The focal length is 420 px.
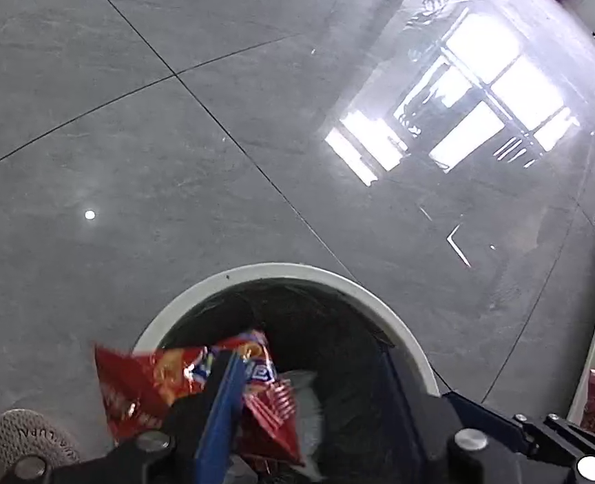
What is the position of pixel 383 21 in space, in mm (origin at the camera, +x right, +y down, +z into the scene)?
(245, -640, 1088)

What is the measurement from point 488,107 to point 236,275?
1.075 metres

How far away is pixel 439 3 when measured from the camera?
4.340ft

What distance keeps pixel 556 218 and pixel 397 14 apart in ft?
2.496

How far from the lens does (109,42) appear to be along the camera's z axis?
27.58 inches

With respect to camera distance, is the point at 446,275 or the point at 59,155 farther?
the point at 446,275

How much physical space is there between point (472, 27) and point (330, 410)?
1.487 meters

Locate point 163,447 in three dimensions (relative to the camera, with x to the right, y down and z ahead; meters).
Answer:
(-0.029, 0.044, 0.081)

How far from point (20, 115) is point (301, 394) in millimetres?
615

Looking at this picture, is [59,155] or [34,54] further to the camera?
[34,54]

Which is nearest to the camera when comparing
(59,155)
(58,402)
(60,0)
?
(58,402)

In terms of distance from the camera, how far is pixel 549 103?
52.38 inches

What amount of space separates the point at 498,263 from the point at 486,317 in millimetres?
141

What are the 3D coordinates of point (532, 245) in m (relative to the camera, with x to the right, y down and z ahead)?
(0.562, 0.005, 0.903)

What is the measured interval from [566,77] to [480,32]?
0.622m

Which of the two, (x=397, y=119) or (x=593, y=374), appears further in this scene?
(x=397, y=119)

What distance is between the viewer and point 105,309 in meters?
0.512

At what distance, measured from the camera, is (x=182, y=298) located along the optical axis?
0.945ft

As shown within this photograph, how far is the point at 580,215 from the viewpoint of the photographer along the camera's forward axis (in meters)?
1.073

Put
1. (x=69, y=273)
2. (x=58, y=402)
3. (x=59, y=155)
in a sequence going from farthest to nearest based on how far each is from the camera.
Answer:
(x=59, y=155) > (x=69, y=273) > (x=58, y=402)

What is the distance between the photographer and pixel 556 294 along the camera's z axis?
2.842 feet

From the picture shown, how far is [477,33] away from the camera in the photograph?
1.338 meters

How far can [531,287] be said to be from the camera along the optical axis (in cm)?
83.8
